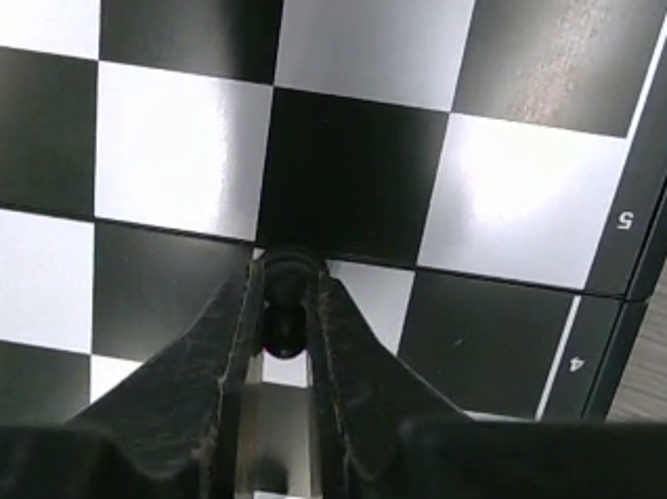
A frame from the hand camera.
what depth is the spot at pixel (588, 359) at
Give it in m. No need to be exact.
About 0.17m.
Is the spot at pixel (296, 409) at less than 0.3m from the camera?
Yes.
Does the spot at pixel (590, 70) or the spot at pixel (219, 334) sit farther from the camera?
The spot at pixel (590, 70).
